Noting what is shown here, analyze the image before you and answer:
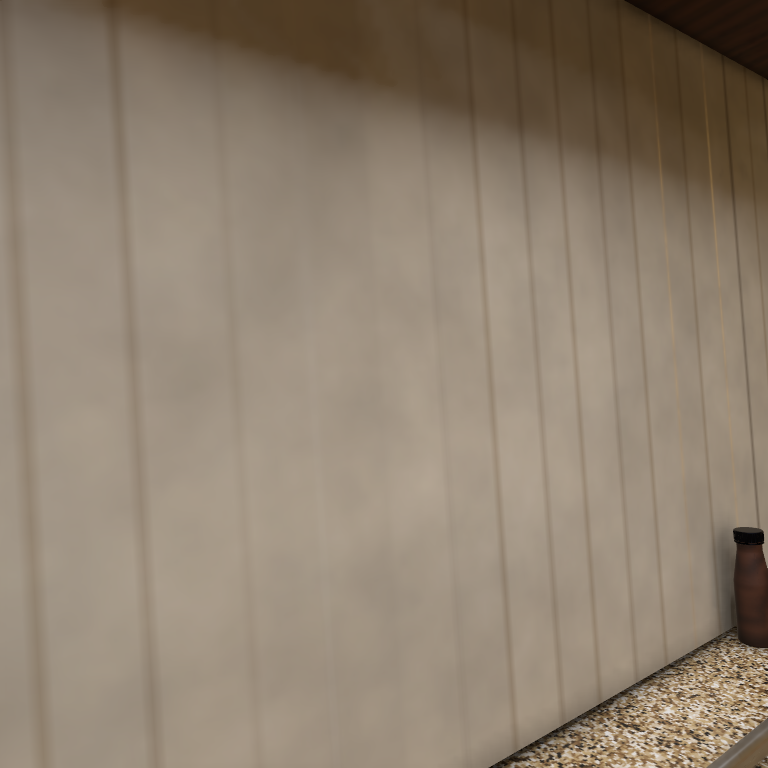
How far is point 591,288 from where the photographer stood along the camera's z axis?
2.711ft

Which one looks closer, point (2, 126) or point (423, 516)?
point (2, 126)

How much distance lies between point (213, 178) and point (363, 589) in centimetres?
40.9

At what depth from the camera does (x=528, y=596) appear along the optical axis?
2.372 feet

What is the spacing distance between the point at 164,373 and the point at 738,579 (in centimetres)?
93.6

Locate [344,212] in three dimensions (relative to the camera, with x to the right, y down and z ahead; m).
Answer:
(-0.040, -0.172, 0.601)

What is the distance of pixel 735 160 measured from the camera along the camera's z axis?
1092 millimetres

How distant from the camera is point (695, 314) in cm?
98.2

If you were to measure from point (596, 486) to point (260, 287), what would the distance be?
20.88 inches

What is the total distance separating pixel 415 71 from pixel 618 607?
2.402ft

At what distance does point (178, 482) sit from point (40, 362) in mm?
139

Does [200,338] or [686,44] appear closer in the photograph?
[200,338]

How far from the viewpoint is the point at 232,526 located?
518 mm

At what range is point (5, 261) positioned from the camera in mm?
432

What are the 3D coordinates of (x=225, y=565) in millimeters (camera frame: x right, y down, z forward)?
(-136, 155, 513)

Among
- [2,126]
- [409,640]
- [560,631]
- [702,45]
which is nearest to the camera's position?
[2,126]

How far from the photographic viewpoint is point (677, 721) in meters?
0.755

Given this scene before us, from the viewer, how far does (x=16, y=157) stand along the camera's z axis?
43.9 cm

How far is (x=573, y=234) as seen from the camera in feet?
2.657

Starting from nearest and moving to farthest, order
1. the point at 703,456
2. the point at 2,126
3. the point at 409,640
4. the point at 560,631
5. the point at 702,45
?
the point at 2,126 < the point at 409,640 < the point at 560,631 < the point at 703,456 < the point at 702,45

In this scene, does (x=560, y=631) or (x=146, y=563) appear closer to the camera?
(x=146, y=563)

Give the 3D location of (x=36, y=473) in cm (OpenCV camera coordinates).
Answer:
(-25.3, 6.5, 43.6)

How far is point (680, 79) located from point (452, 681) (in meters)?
0.990
